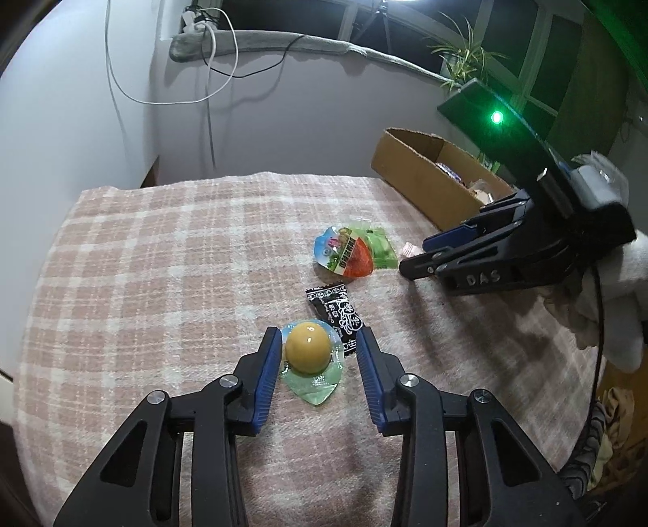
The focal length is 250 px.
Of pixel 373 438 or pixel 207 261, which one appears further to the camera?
pixel 207 261

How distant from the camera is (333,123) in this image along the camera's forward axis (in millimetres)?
577

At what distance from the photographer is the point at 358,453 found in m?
0.103

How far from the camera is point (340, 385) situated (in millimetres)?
129

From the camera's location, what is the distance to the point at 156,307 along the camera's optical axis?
0.133 meters

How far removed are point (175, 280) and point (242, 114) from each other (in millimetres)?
523

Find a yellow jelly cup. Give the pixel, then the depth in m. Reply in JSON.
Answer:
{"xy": [308, 354], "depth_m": 0.124}

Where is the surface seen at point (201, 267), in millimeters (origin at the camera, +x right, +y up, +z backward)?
(-83, 2, -161)

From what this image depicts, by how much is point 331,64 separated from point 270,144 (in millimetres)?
263

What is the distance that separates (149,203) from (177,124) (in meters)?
0.434

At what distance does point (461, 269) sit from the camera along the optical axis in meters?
0.110

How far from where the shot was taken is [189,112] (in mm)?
447

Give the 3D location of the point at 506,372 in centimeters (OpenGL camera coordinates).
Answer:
(15.1, -8.3, -14.7)

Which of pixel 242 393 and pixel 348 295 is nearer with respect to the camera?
pixel 242 393

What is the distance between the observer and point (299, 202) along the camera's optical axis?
229mm

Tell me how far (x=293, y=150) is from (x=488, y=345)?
0.624 meters

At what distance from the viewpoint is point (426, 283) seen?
0.195 m

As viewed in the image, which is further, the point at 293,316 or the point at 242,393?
the point at 293,316
